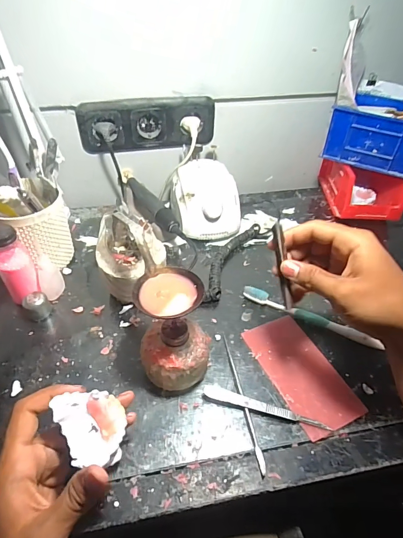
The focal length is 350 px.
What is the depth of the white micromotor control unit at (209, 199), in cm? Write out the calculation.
Edges: (204, 158), (204, 240)
Real size across the view ~ 14.0 cm
Apparent size = 240 - 158 = 82 px
Distance from the camera = focal length * real size / apparent size = 350 * 14.0 / 82 = 59.8 cm
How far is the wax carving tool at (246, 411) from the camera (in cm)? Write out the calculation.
Edges: (224, 334), (265, 476)
Real size across the view ~ 16.3 cm
Apparent size = sqrt((265 - 224)**2 + (476 - 334)**2) = 148 px
Distance from the camera = focal length * real size / apparent size = 350 * 16.3 / 148 = 38.5 cm
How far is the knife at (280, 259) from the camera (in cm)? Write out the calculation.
Edges: (276, 222), (288, 310)
Real size across the view ~ 8.9 cm
Apparent size = sqrt((288 - 276)**2 + (310 - 222)**2) = 89 px
Distance from the camera = focal length * real size / apparent size = 350 * 8.9 / 89 = 35.0 cm
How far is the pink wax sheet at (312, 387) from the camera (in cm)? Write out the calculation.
Edges: (268, 322), (341, 428)
Real size across the view ~ 15.2 cm
Apparent size = sqrt((341 - 268)**2 + (428 - 322)**2) = 129 px
Distance from the camera = focal length * real size / apparent size = 350 * 15.2 / 129 = 41.2 cm
